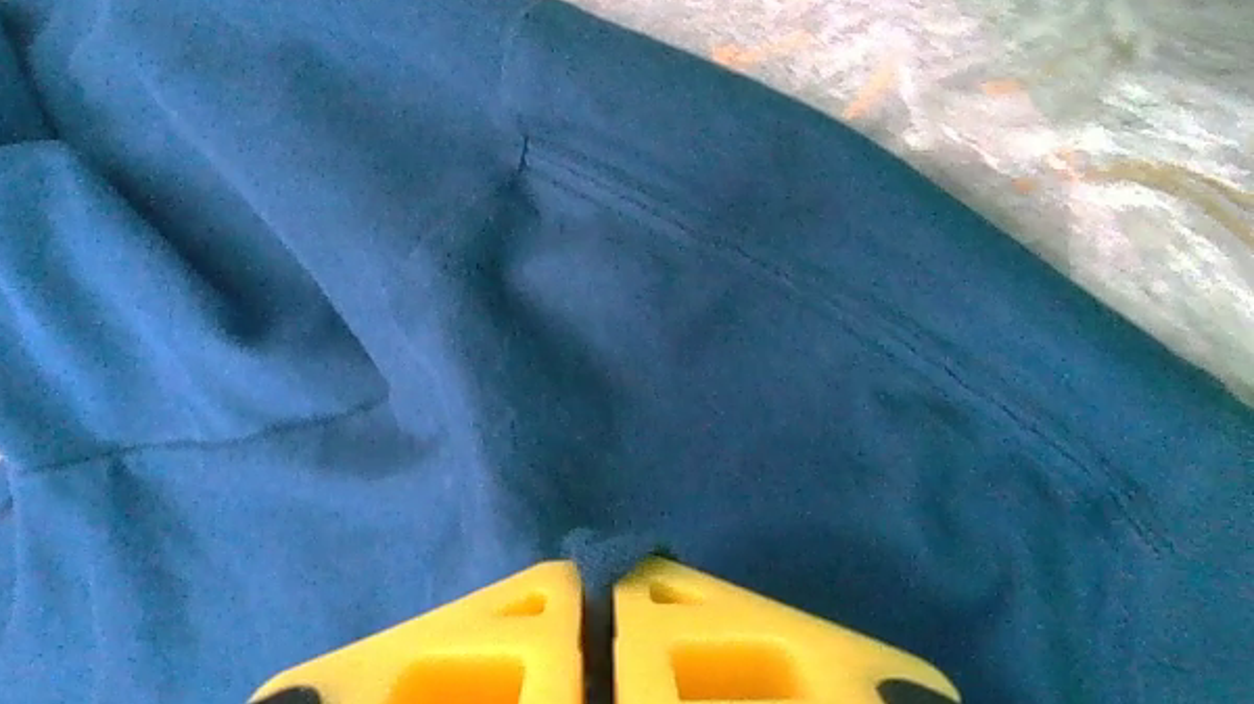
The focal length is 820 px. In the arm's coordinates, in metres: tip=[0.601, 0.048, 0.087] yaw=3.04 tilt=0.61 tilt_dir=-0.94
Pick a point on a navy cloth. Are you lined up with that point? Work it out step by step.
Navy cloth: pixel (648, 329)
Going straight down, the gripper lands at: (722, 489)
Offset right in the picture ≈ -0.012 m
Offset up in the picture ≈ 0.028 m
Picture right, in the arm's axes = (cos(yaw), sin(yaw)) = (cos(3.04), sin(3.04)) = (-0.995, 0.101)
Picture up, in the arm's axes = (-sin(yaw), cos(yaw)) = (-0.101, -0.995)
Move = offset right × picture right + offset up × picture up = -0.012 × (-0.995, 0.101) + 0.028 × (-0.101, -0.995) = (0.009, -0.029) m
Goal = tip + move = (0.601, 0.048) + (0.009, -0.029) = (0.610, 0.019) m
Length of the move = √(0.009² + (-0.029)²) = 0.030 m
Lined up (within 0.02 m)? 0.030 ≥ 0.02, so no
